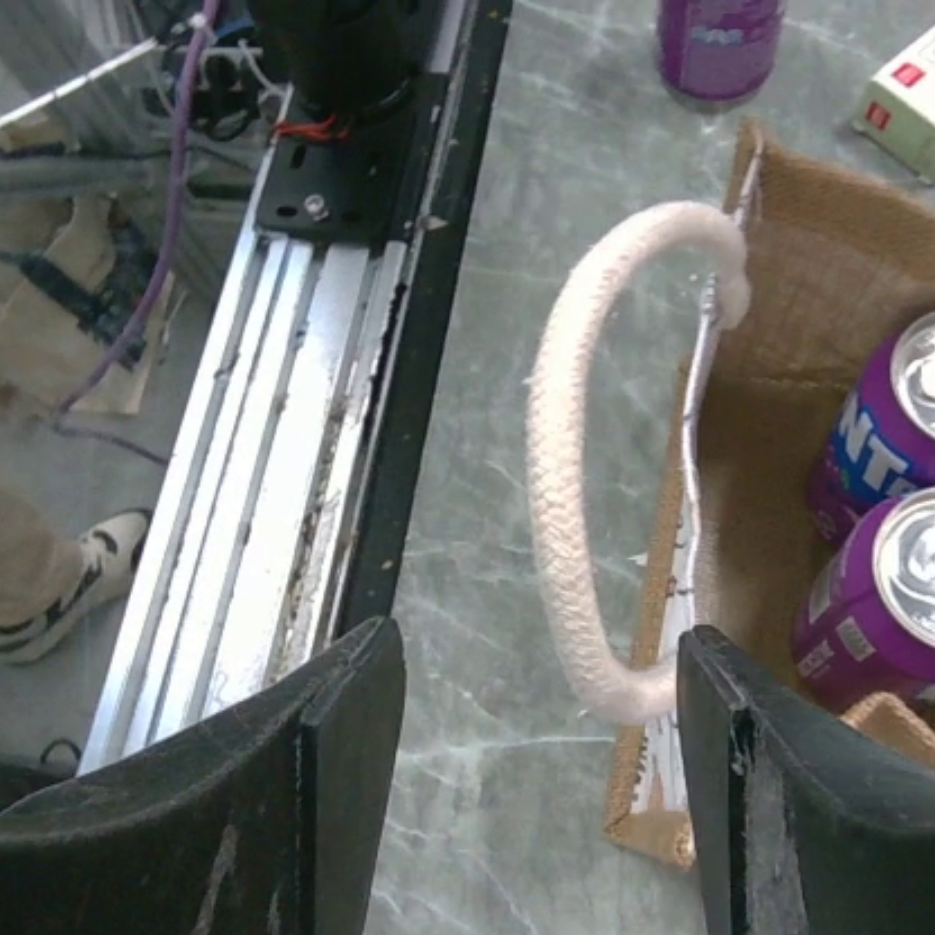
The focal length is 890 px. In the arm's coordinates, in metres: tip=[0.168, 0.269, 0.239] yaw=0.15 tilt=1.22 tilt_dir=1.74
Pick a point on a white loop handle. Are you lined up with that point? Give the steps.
White loop handle: at (558, 450)
Where the gripper would land, going straight down: (558, 640)
Gap right in the picture: about 0.001 m
Gap up in the picture: about 0.029 m
Picture right, in the arm's axes = (cos(yaw), sin(yaw)) = (cos(0.15), sin(0.15)) = (0.989, 0.149)
Picture up, in the arm's axes = (-sin(yaw), cos(yaw)) = (-0.149, 0.989)
Move = gap right * picture right + gap up * picture up = 0.001 * (0.989, 0.149) + 0.029 * (-0.149, 0.989) = (-0.003, 0.029) m
New position = tip + move = (0.168, 0.269) + (-0.003, 0.029) = (0.165, 0.298) m
Length of the move = sqrt((-0.003)^2 + 0.029^2) = 0.029 m
Lined up (within 0.02 m)? 0.029 >= 0.02, so no
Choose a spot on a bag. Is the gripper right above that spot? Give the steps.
Bag: at (828, 248)
Where the gripper would land, going straight down: (558, 640)
Gap right in the picture: about 0.083 m
Gap up in the picture: about 0.153 m
Picture right, in the arm's axes = (cos(yaw), sin(yaw)) = (cos(0.15), sin(0.15)) = (0.989, 0.149)
Picture up, in the arm's axes = (-sin(yaw), cos(yaw)) = (-0.149, 0.989)
Move = gap right * picture right + gap up * picture up = 0.083 * (0.989, 0.149) + 0.153 * (-0.149, 0.989) = (0.059, 0.164) m
New position = tip + move = (0.168, 0.269) + (0.059, 0.164) = (0.227, 0.433) m
Length of the move = sqrt(0.059^2 + 0.164^2) = 0.174 m
Lined up (within 0.02 m)? 0.174 >= 0.02, so no
